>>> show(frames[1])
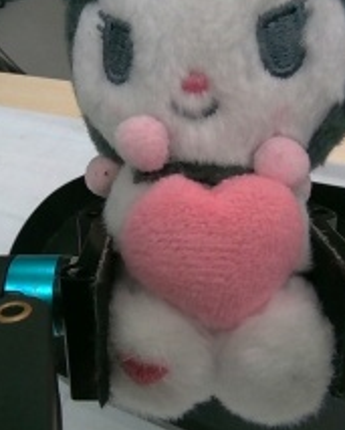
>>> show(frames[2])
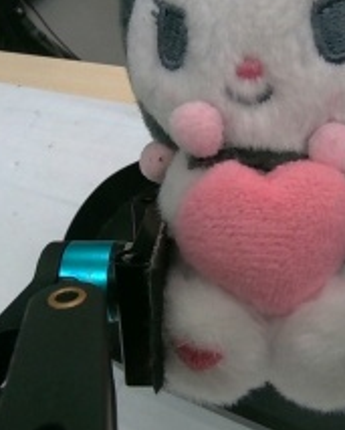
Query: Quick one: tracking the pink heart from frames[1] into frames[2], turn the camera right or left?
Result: Right
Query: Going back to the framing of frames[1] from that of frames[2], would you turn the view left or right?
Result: Right
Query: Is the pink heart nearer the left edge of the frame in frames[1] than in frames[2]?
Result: Yes
